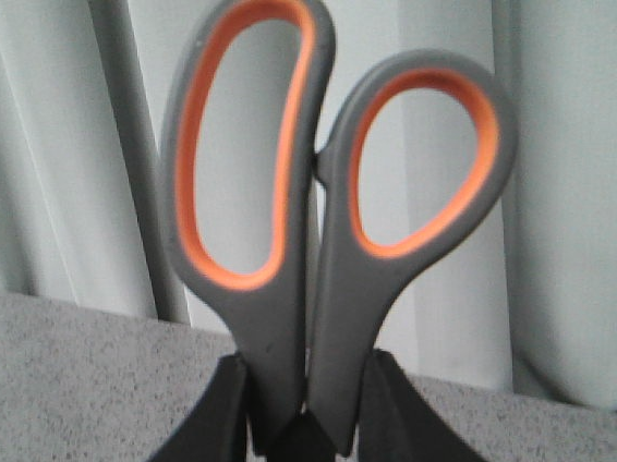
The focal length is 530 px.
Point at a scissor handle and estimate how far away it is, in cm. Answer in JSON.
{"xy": [261, 304], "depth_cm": 10.9}
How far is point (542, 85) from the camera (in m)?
0.308
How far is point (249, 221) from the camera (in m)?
0.389
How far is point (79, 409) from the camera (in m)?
0.344
